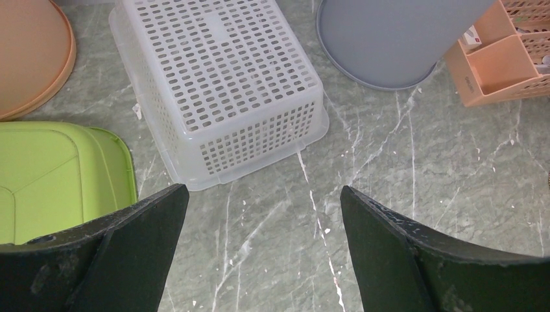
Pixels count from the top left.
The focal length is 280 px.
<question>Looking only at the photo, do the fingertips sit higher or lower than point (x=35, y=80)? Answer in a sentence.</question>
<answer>In the photo, the fingertips appear lower than point (x=35, y=80).</answer>
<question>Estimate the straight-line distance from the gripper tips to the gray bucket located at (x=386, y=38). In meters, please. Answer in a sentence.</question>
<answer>The gap is 0.37 m.</answer>
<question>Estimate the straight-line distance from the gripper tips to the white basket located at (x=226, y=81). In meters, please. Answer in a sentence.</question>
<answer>The gap is 0.23 m.</answer>
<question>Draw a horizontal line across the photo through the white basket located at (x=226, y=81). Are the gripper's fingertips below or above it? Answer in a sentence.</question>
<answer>In the photo, the gripper's fingertips are below the white basket located at (x=226, y=81).</answer>
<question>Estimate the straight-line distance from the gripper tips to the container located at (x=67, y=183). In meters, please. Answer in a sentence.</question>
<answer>The gap is 0.27 m.</answer>
